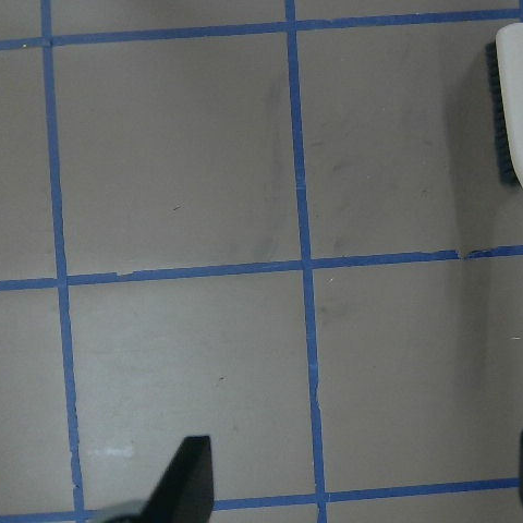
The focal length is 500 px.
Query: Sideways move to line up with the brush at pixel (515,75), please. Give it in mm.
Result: 160 mm to the right or so.
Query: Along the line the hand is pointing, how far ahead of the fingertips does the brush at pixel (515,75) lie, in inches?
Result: About 12.5 in.
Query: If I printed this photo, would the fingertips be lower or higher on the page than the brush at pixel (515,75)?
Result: The fingertips are lower in the photo.
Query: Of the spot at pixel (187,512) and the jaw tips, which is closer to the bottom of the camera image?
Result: The spot at pixel (187,512) is closer to the bottom edge than the jaw tips.
